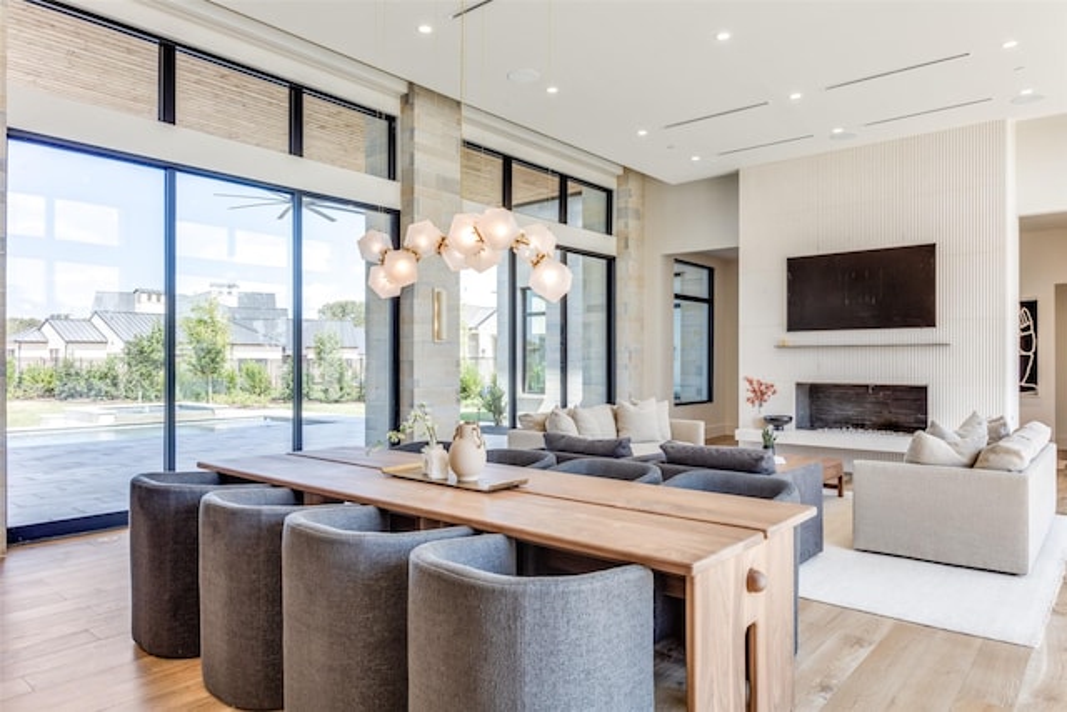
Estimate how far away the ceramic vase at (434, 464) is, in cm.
316.2
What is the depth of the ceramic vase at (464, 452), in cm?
304.5
